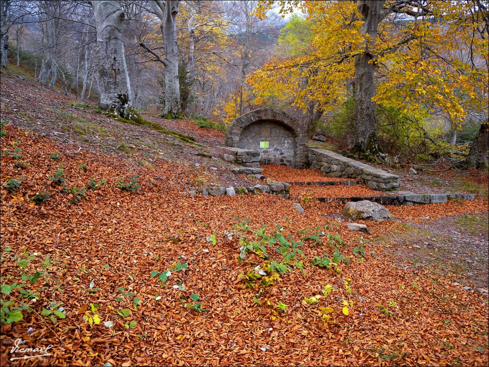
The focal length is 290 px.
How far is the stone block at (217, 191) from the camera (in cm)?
558.2
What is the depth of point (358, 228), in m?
4.87
